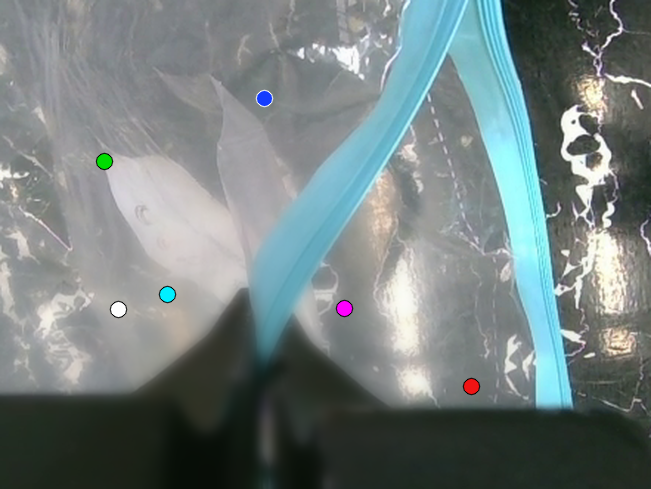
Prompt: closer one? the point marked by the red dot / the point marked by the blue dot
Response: The point marked by the blue dot

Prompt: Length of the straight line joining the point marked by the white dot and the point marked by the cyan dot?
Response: 28 mm

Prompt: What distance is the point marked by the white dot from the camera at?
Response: 304 mm

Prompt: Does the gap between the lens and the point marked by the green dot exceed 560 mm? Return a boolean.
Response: False

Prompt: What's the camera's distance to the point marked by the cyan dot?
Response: 304 mm

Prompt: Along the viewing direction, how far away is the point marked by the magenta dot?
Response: 319 mm

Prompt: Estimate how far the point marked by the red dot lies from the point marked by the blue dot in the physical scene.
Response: 197 mm

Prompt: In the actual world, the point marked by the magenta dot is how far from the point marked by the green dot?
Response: 150 mm

